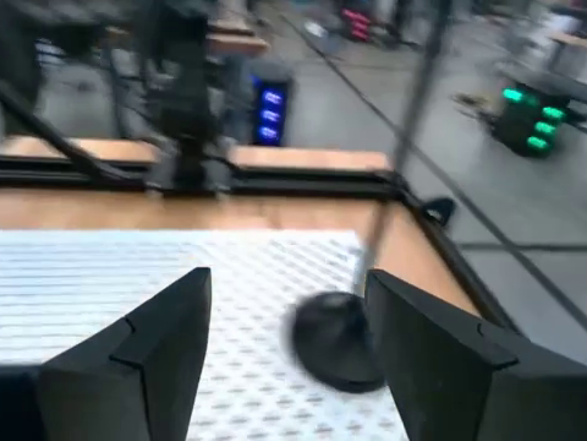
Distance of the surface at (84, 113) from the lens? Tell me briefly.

Roughly 2.70m from the viewpoint.

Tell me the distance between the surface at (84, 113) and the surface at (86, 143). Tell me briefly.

I get 2.36m.

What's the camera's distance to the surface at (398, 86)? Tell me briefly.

The depth is 4.26m.

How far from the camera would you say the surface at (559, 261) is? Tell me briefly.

Maybe 2.16m.

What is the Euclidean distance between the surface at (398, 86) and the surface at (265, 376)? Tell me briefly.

They're about 4.45m apart.

